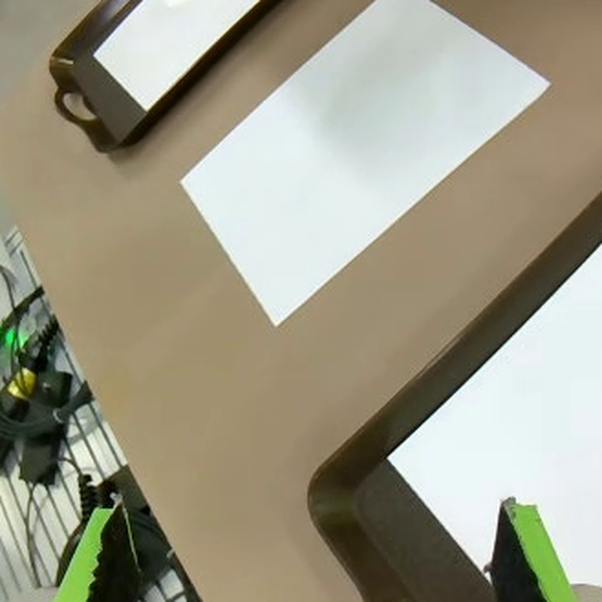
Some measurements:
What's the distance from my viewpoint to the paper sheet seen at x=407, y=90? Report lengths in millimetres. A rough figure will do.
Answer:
545 mm
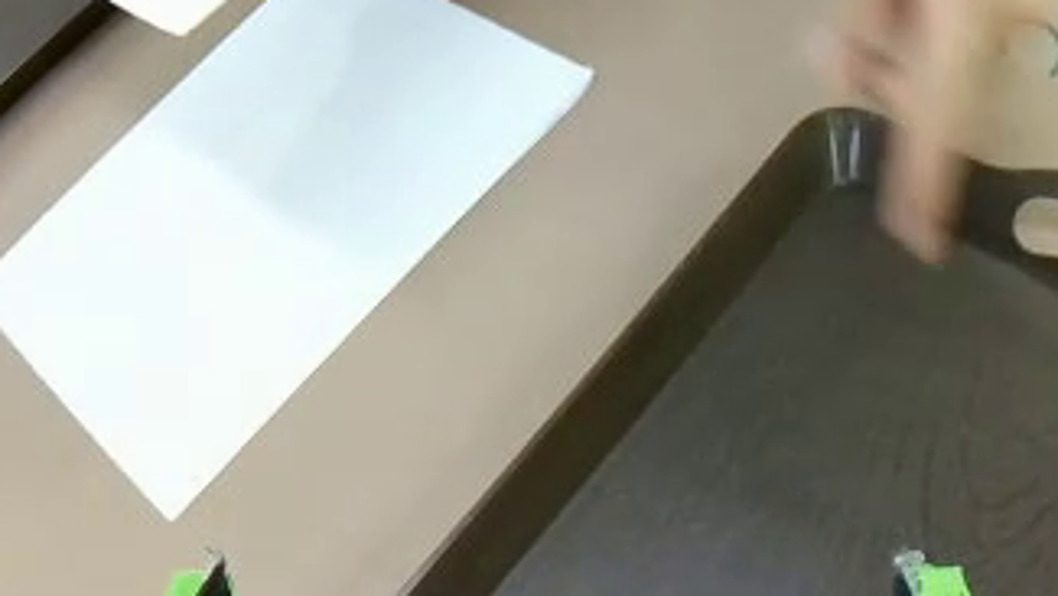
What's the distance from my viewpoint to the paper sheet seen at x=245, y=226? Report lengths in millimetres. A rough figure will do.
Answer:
582 mm
